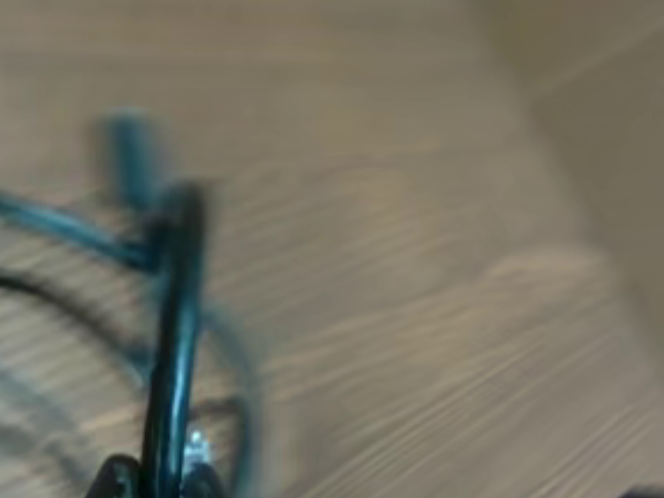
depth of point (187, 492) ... 8 centimetres
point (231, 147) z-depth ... 52 centimetres
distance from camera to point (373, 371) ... 53 centimetres
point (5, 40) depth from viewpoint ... 41 centimetres
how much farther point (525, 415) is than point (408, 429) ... 11 centimetres
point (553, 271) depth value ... 78 centimetres
